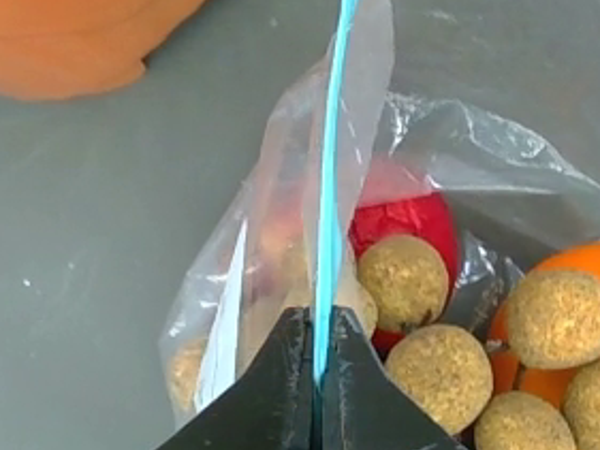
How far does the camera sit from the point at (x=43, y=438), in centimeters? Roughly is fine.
34 cm
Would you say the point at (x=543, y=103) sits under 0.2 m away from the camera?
no
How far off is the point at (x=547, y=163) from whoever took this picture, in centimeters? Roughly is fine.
29 cm
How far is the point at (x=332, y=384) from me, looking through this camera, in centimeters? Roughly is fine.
11 cm
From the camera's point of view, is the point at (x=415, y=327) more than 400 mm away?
no
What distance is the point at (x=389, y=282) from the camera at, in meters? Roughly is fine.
0.23 m
